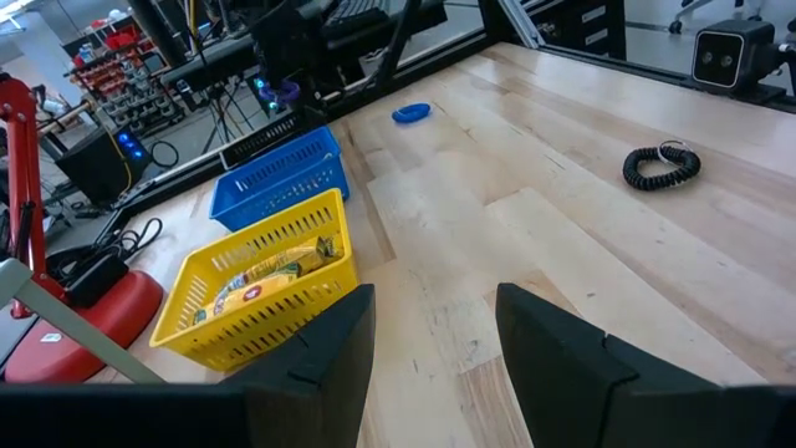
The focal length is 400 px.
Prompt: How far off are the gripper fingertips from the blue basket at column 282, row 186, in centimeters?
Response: About 33.9 cm straight-line.

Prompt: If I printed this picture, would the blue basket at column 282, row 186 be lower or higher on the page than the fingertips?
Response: In the picture, the blue basket at column 282, row 186 appears higher than the fingertips.

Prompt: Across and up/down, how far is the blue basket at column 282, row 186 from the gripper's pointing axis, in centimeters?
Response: It's 13.4 cm to the left and 4.6 cm down in the gripper's frame.

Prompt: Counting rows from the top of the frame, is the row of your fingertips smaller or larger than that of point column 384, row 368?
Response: The row number is smaller for the fingertips.

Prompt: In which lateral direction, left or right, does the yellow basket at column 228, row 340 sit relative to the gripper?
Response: It's left for the yellow basket at column 228, row 340.

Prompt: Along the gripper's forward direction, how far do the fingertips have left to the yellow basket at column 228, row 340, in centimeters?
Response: I'd say 14.5 cm.

